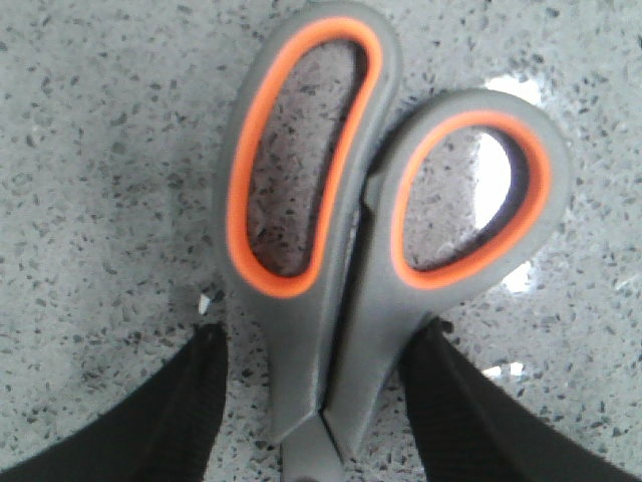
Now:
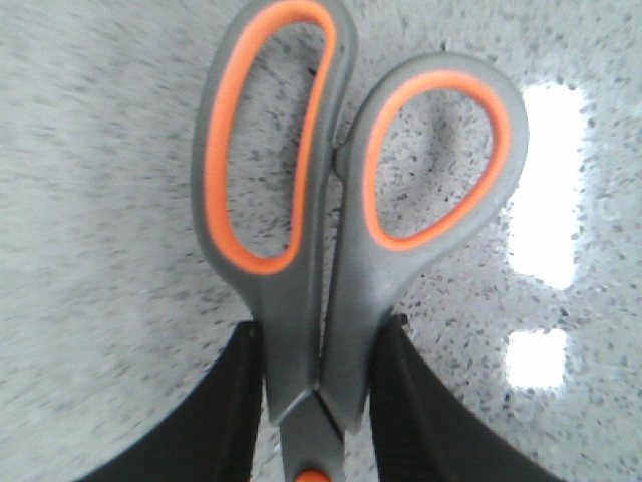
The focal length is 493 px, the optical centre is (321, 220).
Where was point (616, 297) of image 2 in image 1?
out of view
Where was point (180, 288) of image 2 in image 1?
[132, 330]
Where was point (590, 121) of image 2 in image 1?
out of view
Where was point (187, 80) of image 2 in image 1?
[132, 42]
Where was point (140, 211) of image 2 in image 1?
[73, 226]
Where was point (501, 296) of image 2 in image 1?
[567, 326]
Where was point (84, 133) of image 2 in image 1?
out of view
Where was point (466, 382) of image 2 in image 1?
hidden
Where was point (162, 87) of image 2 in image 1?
[96, 53]
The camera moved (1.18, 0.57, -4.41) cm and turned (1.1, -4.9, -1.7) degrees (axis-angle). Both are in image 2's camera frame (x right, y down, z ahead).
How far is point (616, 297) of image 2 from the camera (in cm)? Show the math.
Same point in image 1: out of view, so can't triangulate
Depth by eye ≈ 15.5 cm
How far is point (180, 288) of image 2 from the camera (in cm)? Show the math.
Same point in image 1: (132, 330)
Lens distortion: small
Without the rotation = (132, 330) rotated by (-1.1, 4.9, 1.7) degrees = (175, 332)
Parallax in y = 332 - 288 = 44 px
Pixels from centre = 332 - 220 = 112 px
Depth = (focal length · move down - pixels from centre · move ahead) / parallax = (493 · 0.57 - 112 · (-4.41)) / 44 = (281.01 - (-493.92)) / 44 = 774.93 / 44 = 17.6 cm
